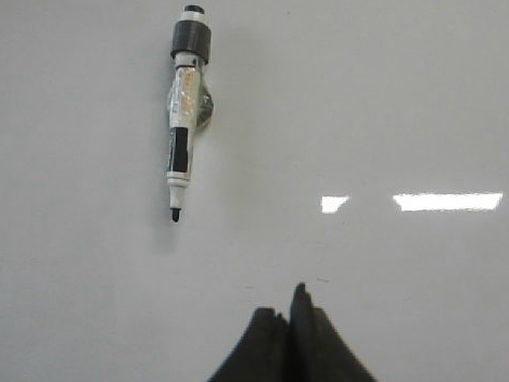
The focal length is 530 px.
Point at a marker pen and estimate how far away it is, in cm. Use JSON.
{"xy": [185, 107], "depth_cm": 33.2}
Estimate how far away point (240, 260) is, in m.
0.35
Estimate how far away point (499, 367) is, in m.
0.35
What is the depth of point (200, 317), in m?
0.35
